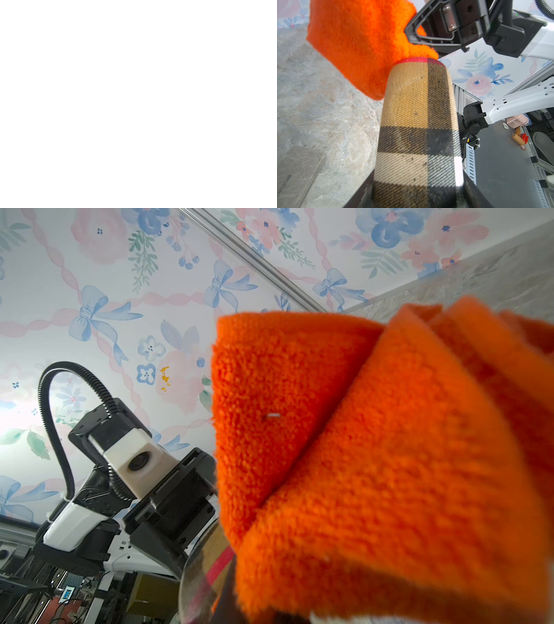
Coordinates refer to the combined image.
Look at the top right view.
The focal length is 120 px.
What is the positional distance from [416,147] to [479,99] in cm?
77.4

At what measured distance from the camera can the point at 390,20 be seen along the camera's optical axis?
0.107 metres

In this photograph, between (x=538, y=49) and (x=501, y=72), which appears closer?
(x=538, y=49)

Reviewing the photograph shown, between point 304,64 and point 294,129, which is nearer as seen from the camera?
point 294,129

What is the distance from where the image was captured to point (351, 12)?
105 millimetres

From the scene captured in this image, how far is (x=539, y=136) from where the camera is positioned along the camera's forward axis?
1.187 meters

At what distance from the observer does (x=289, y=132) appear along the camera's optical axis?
28.6 centimetres

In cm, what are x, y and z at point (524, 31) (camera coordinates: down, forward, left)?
(-11.2, 18.8, -17.9)

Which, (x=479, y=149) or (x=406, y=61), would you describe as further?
(x=479, y=149)

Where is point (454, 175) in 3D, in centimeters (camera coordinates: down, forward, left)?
(4.0, 6.8, -2.4)

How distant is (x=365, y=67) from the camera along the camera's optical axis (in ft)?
0.405

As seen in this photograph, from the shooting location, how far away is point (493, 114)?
1.191 feet

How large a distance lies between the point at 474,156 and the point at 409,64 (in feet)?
1.635

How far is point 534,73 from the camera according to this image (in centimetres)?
56.4

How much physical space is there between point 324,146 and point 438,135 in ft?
1.108

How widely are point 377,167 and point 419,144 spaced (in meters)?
0.030

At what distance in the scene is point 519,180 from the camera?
491 mm
